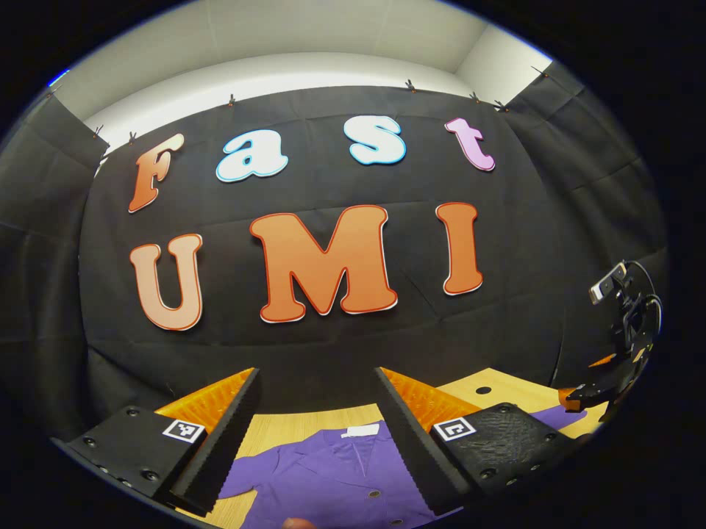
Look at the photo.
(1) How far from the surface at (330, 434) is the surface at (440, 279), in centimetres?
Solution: 63
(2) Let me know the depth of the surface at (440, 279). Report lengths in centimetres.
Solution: 71
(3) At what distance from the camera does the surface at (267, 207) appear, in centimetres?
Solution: 66
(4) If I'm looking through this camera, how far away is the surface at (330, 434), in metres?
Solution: 0.51
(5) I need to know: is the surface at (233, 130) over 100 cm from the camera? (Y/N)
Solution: N.
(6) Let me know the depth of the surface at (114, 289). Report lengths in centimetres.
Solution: 54
